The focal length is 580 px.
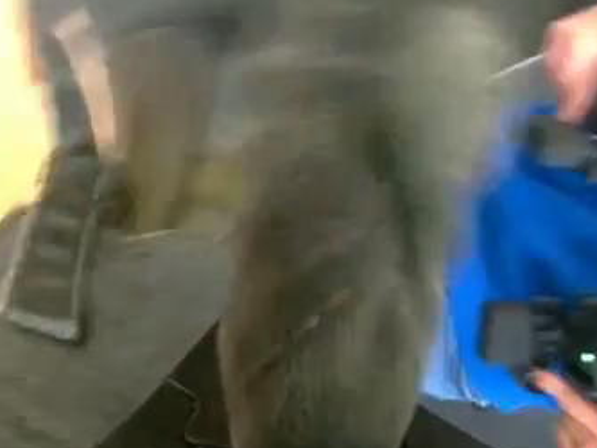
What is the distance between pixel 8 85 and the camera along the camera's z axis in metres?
0.233

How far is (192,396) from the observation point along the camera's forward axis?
69 mm

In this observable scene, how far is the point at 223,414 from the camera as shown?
0.216 feet

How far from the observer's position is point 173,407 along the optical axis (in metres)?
0.066

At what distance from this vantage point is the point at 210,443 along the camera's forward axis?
2.37 inches

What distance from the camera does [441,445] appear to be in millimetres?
64

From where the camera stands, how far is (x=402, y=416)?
0.069 metres

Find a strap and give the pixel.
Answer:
[61,221]
